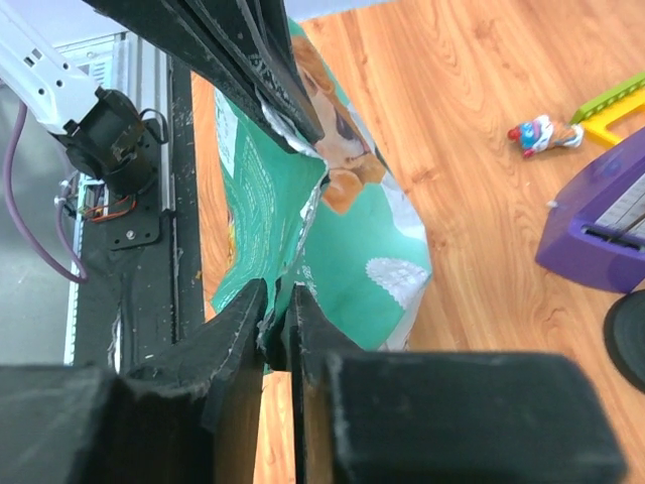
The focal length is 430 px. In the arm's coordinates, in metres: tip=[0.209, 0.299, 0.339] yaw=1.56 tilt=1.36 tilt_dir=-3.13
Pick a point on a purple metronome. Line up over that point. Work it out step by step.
Purple metronome: pixel (629, 202)
Going straight down, the gripper lands at: (321, 404)
Gap right in the picture ≈ 0.271 m
Gap up in the picture ≈ 0.144 m
Picture right, in the arm's axes = (cos(yaw), sin(yaw)) = (cos(1.56), sin(1.56)) = (0.011, 1.000)
Picture up, in the arm's axes = (-sin(yaw), cos(yaw)) = (-1.000, 0.011)
Move = gap right · picture right + gap up · picture up = 0.271 · (0.011, 1.000) + 0.144 · (-1.000, 0.011) = (-0.141, 0.273) m
New position = tip + move = (0.209, 0.299) + (-0.141, 0.273) = (0.068, 0.572) m
Length of the move = √((-0.141)² + 0.273²) = 0.307 m
Lined up already (within 0.02 m)? 0.307 ≥ 0.02, so no
